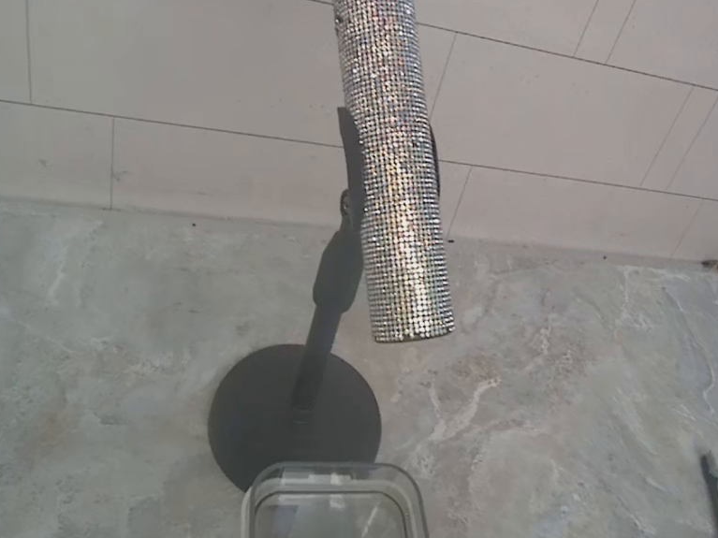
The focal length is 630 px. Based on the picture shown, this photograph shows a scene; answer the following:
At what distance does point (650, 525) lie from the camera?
437mm

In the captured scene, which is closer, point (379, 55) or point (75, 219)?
point (379, 55)

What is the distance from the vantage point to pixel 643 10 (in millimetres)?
521

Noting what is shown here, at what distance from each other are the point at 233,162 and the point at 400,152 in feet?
1.031

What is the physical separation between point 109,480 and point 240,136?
0.272 meters

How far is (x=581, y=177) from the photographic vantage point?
0.630 m

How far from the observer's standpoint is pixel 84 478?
0.377 m

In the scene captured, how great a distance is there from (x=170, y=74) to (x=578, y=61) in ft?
1.154

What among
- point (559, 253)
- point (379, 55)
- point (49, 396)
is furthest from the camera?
point (559, 253)

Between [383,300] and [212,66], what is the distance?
30.4 cm

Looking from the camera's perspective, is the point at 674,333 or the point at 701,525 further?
the point at 674,333

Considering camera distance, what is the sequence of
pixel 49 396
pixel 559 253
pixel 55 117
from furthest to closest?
pixel 559 253 → pixel 55 117 → pixel 49 396

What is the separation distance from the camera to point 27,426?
0.393 metres

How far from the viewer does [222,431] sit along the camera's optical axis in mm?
405

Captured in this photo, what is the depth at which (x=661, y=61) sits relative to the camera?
0.557m

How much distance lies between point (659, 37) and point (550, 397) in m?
0.323

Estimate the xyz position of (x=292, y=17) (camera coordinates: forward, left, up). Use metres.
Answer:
(0.483, 0.051, 0.185)

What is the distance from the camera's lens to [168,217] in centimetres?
54.8

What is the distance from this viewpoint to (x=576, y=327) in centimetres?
57.1

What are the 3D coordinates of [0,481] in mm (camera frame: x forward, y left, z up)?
(367, 188, -103)

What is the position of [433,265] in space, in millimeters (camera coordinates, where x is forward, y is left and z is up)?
(276, -34, 2)

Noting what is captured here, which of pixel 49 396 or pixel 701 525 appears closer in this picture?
pixel 49 396

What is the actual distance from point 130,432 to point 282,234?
0.214 metres
